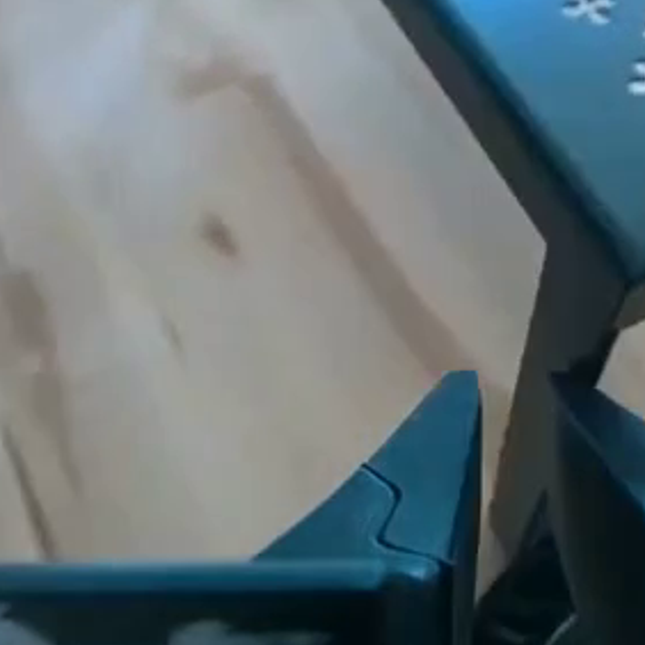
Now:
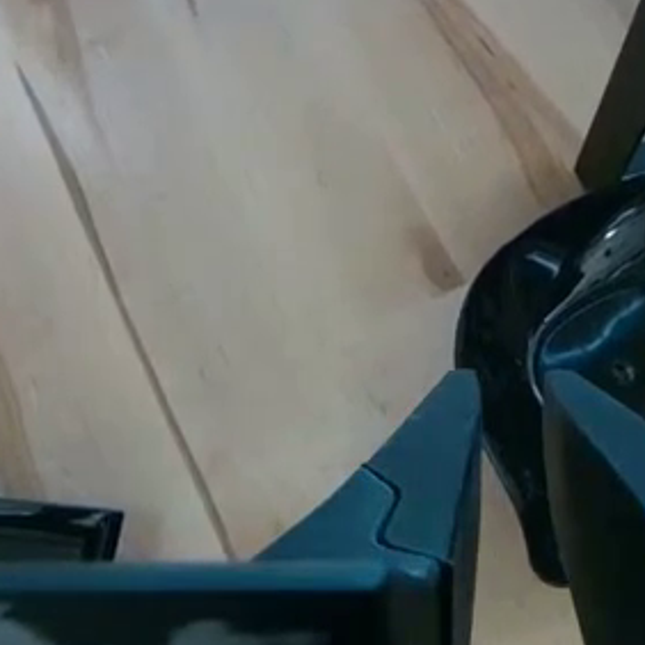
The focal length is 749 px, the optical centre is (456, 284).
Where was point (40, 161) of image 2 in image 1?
[11, 522]
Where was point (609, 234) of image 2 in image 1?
hidden
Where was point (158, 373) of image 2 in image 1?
out of view
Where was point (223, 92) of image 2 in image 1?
[203, 437]
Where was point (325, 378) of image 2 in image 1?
out of view
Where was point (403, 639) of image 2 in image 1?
on the gripper
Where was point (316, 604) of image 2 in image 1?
on the gripper
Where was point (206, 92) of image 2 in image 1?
[187, 438]
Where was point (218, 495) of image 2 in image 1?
out of view
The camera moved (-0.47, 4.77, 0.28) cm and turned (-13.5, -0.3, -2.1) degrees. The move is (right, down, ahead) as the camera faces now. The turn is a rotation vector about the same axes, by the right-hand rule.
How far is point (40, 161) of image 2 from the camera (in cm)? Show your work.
Match in image 1: (11, 522)
Lens distortion: small
Without the rotation = (11, 522) rotated by (13.5, 0.3, 2.1) degrees = (30, 322)
Parallax in y = 322 - 161 = 161 px
Pixels from centre = 322 - 284 = 38 px
Depth = (focal length · move down - pixels from centre · move ahead) / parallax = (749 · 4.77 - 38 · 0.28) / 161 = (3572.73 - 10.64) / 161 = 3562.09 / 161 = 22.1 cm
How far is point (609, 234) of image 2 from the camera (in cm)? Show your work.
Match in image 1: hidden, so can't triangulate
Estimated depth ≈ 18.5 cm
